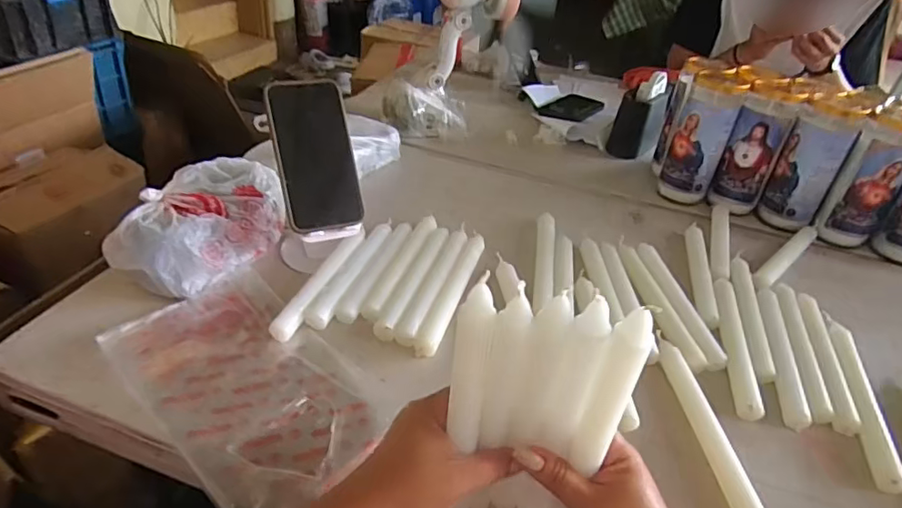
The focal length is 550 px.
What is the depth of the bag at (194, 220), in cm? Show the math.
Opposite edges: (111, 268), (274, 172)
Actual size: about 20.5 cm
Size in the image = sqrt((274 - 111)^2 + (268 - 172)^2) = 189 px
Distance = focal length * actual size / size in the image = 550 * 20.5 / 189 = 59.7 cm
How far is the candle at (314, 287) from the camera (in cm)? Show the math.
Opposite edges: (362, 229), (275, 338)
Actual size: about 15.1 cm
Size in the image = sqrt((362 - 275)^2 + (338 - 229)^2) = 139 px
Distance = focal length * actual size / size in the image = 550 * 15.1 / 139 = 59.7 cm
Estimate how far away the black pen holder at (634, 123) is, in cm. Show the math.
Opposite edges: (668, 87), (641, 155)
Actual size: about 12.8 cm
Size in the image = sqrt((668 - 641)^2 + (155 - 87)^2) = 73 px
Distance = focal length * actual size / size in the image = 550 * 12.8 / 73 = 96.4 cm
